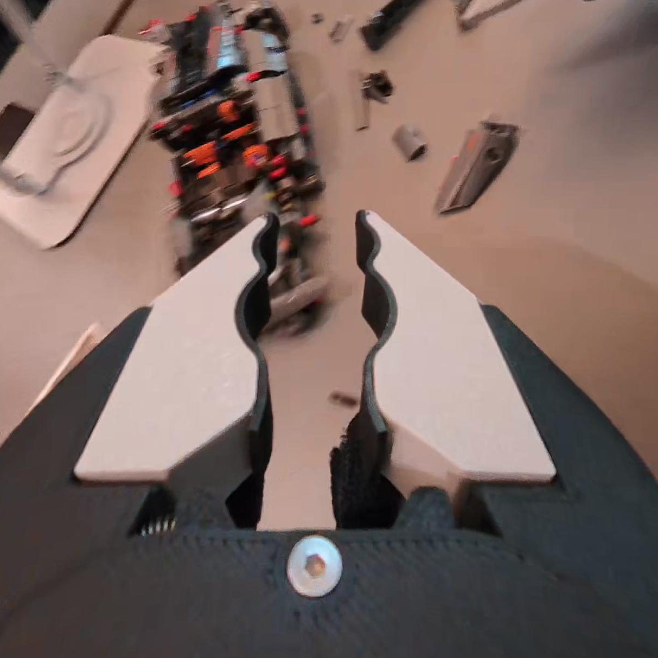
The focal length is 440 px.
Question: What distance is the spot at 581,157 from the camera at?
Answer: I'd estimate 23.5 cm.

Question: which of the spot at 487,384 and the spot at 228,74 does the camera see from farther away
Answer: The spot at 228,74 lies farther out.

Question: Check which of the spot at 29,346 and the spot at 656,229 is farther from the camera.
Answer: The spot at 29,346 is farther.

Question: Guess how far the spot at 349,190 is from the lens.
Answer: 28.5 cm or so.

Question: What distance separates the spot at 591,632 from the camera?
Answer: It's about 5.0 cm away.

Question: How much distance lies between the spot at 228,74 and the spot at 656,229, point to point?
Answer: Looks like 27.2 cm.

